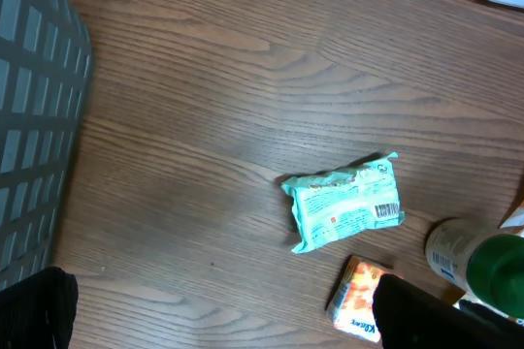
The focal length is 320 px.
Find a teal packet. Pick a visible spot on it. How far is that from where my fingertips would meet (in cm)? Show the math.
Where the fingertips would meet: pixel (221, 286), depth ≈ 9.5 cm
Teal packet: pixel (346, 202), depth ≈ 31.1 cm
Forward = object depth - fingertip depth = 31.1 - 9.5 = 21.6 cm
Right of the fingertips ≈ 12.2 cm
Down from the fingertips ≈ -0.7 cm
Straight-line distance = sqrt(forward^2 + right^2 + down^2) = sqrt(21.6^2 + 12.2^2 + (-0.7)^2) = 24.8 cm
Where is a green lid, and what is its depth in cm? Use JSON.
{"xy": [500, 267], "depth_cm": 25.9}
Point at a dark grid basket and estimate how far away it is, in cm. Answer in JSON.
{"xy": [2, 51], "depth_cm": 15.7}
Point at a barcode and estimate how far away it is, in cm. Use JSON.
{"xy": [385, 209], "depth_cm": 31.7}
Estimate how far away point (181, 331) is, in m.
0.350
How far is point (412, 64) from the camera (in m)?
0.324
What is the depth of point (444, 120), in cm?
33.1
